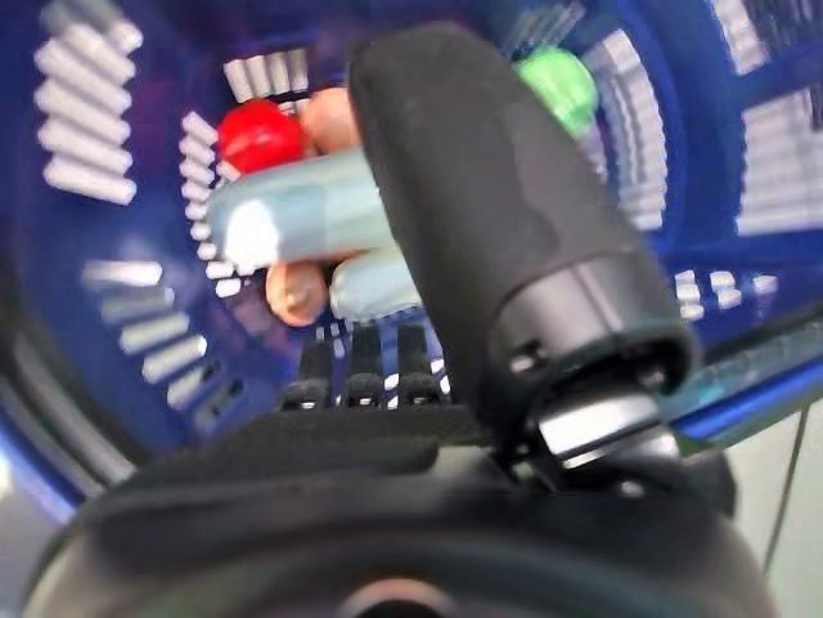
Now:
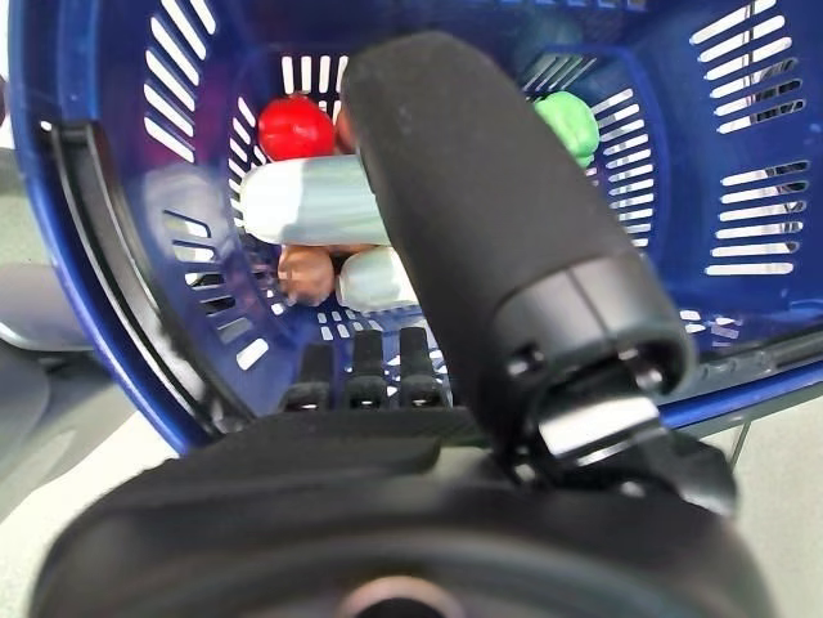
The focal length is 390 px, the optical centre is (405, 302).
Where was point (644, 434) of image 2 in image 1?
on the gripper
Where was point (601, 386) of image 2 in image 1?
on the gripper
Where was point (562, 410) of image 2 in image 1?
on the gripper
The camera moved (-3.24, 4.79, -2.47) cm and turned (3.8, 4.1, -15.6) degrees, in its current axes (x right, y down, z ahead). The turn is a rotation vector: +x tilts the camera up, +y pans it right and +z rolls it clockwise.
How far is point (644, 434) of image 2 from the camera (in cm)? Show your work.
Match in image 1: it moves with the camera, so can't triangulate
Depth ≈ 5.5 cm
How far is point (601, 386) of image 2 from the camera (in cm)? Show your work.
Match in image 1: it moves with the camera, so can't triangulate
Depth ≈ 5.8 cm
